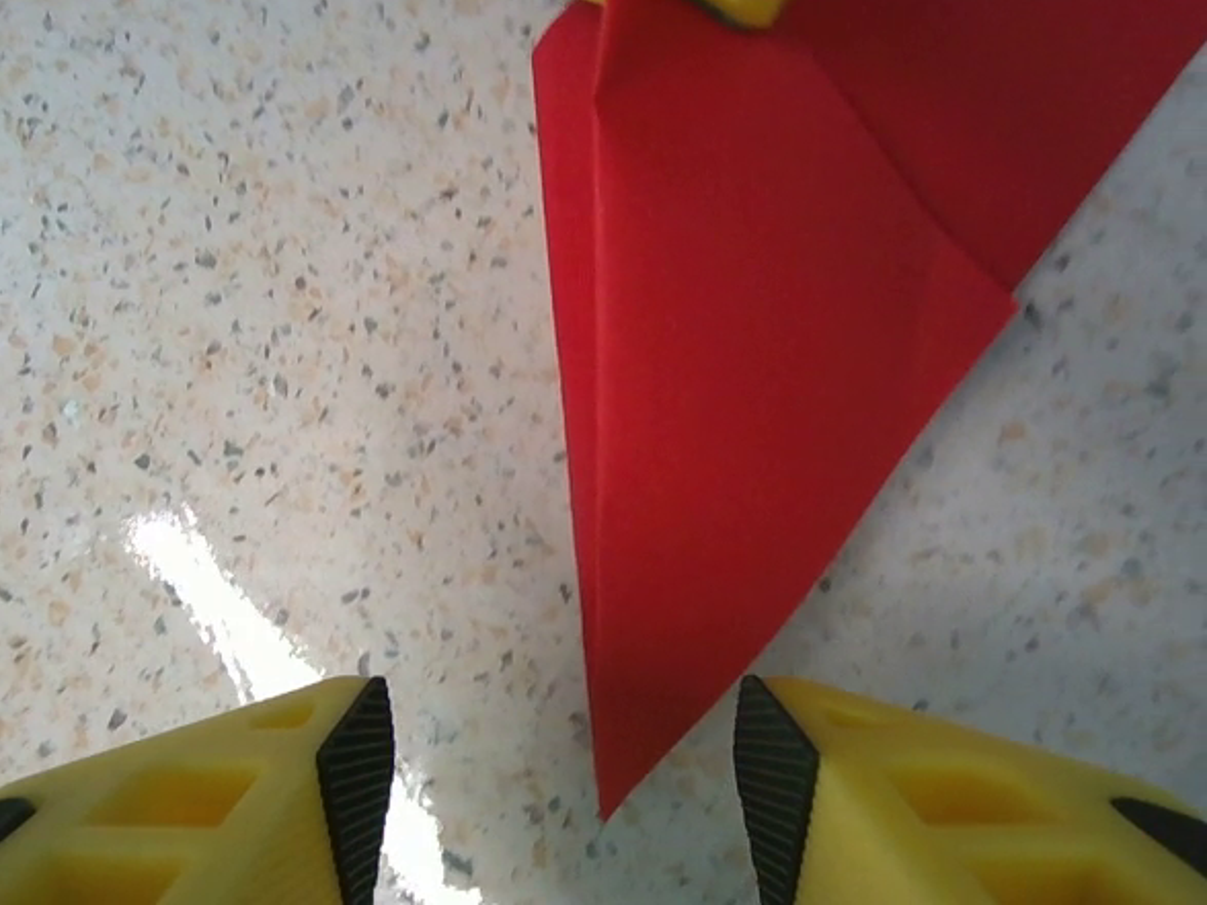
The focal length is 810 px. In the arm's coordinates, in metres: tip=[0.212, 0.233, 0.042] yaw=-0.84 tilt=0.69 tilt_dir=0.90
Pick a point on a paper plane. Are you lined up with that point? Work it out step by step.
Paper plane: at (735, 372)
Where the gripper would land, going straight down: (592, 690)
Error right in the image ≈ 0.024 m
Error up in the image ≈ 0.047 m
Image right, in the arm's axes = (cos(yaw), sin(yaw)) = (cos(-0.84), sin(-0.84)) = (0.667, -0.745)
Image up, in the arm's axes = (-sin(yaw), cos(yaw)) = (0.745, 0.667)
Move = error right · image right + error up · image up = 0.024 · (0.667, -0.745) + 0.047 · (0.745, 0.667) = (0.051, 0.013) m
Goal = tip + move = (0.212, 0.233) + (0.051, 0.013) = (0.263, 0.246) m
Length of the move = √(0.051² + 0.013²) = 0.053 m
Lined up (within 0.02 m)? 0.053 ≥ 0.02, so no
